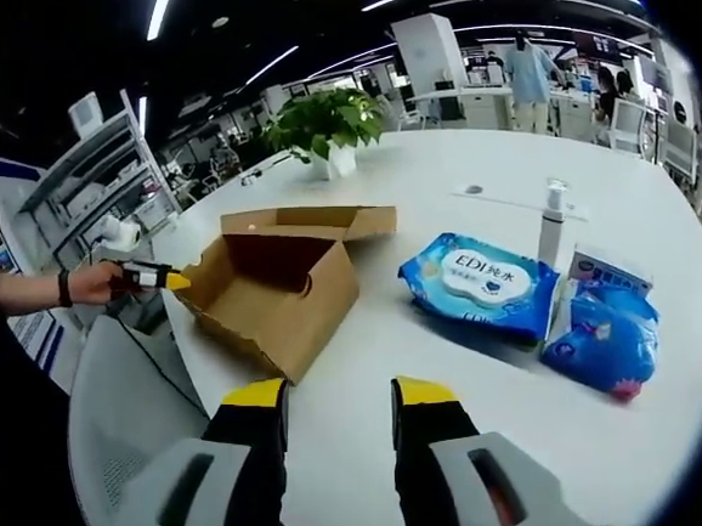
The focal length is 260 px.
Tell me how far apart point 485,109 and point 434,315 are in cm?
309.9

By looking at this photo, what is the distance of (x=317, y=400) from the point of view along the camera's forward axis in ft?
0.793

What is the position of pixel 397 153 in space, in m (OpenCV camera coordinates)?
(0.163, -0.375, 0.814)

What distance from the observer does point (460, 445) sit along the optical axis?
5.2 cm

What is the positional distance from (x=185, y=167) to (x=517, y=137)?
5.983 m

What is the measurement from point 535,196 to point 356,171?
1.736 ft

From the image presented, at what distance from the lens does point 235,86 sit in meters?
4.342

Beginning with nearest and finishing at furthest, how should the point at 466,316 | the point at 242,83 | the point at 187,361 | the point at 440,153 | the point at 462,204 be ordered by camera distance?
the point at 466,316 < the point at 187,361 < the point at 462,204 < the point at 440,153 < the point at 242,83

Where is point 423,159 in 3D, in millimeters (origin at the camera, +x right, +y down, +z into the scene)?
(216, -305, 695)

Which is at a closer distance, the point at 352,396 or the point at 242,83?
the point at 352,396

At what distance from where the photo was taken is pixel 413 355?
0.827ft

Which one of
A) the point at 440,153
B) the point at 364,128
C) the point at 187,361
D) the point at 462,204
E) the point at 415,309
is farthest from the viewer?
the point at 440,153

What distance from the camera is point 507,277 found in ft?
0.791

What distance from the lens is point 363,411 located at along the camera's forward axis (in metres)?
0.219

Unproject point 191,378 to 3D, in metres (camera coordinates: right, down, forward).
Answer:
(-0.242, 0.176, 0.306)

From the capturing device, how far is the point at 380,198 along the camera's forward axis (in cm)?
56.5

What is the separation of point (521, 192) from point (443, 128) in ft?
13.038

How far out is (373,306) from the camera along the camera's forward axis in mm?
324

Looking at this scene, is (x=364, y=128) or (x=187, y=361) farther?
(x=364, y=128)

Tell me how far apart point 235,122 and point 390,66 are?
12.237 ft

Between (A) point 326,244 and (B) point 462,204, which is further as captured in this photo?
(B) point 462,204

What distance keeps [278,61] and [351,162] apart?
586.3cm

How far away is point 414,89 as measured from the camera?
438.2 centimetres
